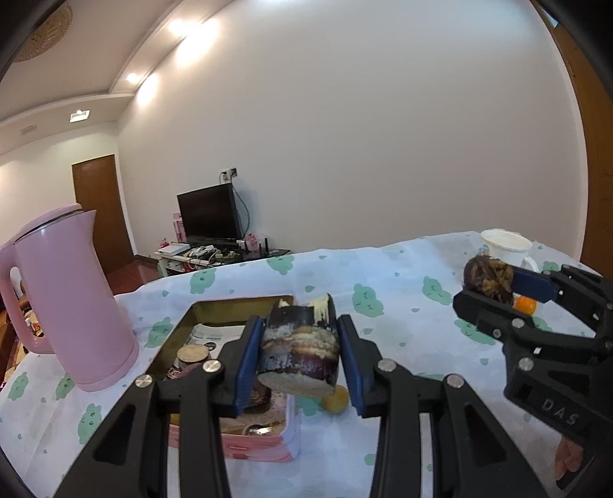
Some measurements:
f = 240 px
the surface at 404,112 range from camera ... 1003 millimeters
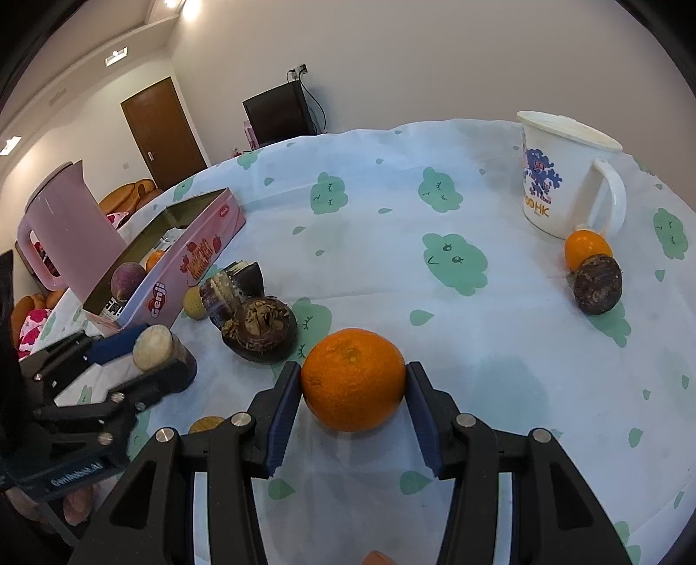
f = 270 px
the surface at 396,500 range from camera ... 91 millimeters
